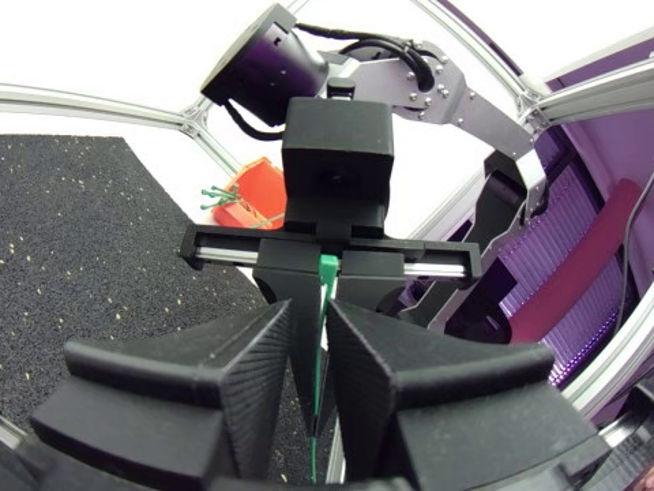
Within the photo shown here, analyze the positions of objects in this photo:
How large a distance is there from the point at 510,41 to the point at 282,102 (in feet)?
2.51

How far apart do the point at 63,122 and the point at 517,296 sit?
318.9 centimetres

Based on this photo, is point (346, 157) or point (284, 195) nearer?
point (346, 157)

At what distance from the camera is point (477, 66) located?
27.50 inches

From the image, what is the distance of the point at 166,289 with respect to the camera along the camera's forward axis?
0.33 meters

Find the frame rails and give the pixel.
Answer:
[22, 94]

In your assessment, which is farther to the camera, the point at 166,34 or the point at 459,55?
the point at 459,55

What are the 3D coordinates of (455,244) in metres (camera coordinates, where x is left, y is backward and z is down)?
(-0.070, -0.158, 0.000)

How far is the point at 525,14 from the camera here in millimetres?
433

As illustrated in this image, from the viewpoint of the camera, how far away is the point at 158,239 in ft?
1.25

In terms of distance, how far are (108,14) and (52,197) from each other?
0.35 m

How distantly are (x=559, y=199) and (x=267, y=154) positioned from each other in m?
2.67

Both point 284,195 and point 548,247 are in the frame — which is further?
point 548,247

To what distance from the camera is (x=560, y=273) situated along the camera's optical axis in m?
1.89

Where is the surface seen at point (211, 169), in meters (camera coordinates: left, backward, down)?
(0.301, -0.753, -0.196)

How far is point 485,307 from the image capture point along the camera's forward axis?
1293 millimetres

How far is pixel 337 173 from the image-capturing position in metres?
0.12

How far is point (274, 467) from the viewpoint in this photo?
0.835 feet
